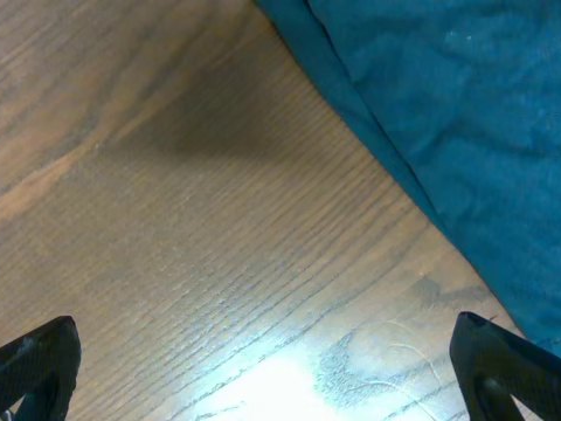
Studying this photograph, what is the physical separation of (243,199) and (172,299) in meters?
0.07

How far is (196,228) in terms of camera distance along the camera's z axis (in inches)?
9.08

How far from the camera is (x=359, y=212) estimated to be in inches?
9.18

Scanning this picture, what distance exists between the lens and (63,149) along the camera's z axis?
0.755 ft

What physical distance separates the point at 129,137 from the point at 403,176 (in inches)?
6.71

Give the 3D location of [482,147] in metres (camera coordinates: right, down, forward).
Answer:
(0.122, -0.038, 0.234)

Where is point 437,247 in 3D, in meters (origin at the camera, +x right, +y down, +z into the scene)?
(0.095, 0.022, 0.234)

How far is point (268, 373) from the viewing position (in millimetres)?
229

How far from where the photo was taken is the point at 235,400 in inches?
8.97

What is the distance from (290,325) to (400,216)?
94mm

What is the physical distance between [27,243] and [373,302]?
0.710ft

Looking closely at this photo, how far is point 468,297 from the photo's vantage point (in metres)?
0.23

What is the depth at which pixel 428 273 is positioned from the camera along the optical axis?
233mm

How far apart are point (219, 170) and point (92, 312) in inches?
4.62

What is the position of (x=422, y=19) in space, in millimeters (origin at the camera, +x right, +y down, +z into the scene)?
(87, -117, 235)

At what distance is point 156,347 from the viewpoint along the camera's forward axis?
0.747ft

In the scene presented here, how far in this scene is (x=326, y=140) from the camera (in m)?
0.23

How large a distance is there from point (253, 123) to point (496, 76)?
0.15 meters
